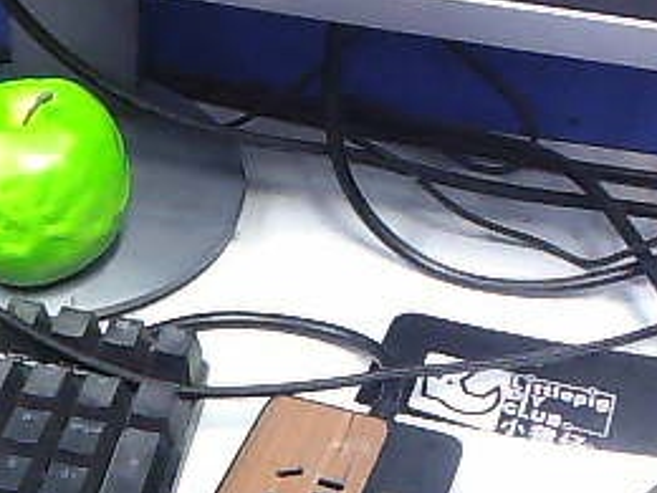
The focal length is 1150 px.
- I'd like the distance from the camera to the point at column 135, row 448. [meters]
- 0.361 m.
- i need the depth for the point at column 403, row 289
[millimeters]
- 502 mm.
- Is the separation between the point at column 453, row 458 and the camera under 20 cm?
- No.
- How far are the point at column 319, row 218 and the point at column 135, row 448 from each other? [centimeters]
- 20.1 cm.
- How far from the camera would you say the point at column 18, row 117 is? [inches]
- 16.7 in.
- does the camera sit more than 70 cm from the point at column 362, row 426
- No.
